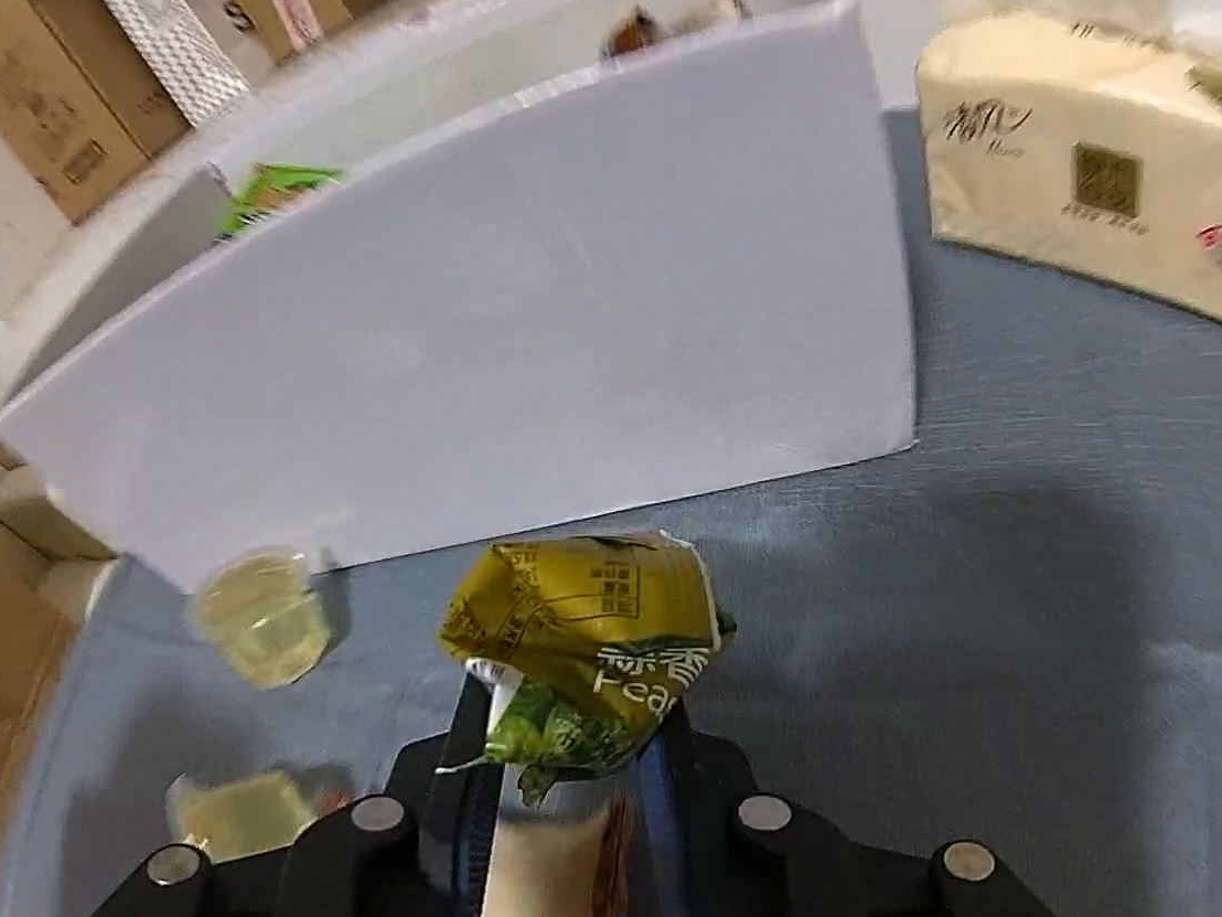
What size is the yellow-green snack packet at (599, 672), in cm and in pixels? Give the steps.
Actual size ≈ 3.5 cm
Edge pixels: (542, 541), (635, 755)
Size in the image = √((635 − 542)² + (755 − 541)²) = 233 px
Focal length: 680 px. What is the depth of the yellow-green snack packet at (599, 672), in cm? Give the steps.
Distance = focal length × actual size ÷ size in the image = 680 × 3.5 ÷ 233 = 10.2 cm
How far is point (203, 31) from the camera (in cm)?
52.6
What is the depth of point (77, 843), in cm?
20.8
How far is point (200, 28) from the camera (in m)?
0.523
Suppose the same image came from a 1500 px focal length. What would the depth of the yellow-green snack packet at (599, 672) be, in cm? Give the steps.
Distance = focal length × actual size ÷ size in the image = 1500 × 3.5 ÷ 233 = 22.5 cm
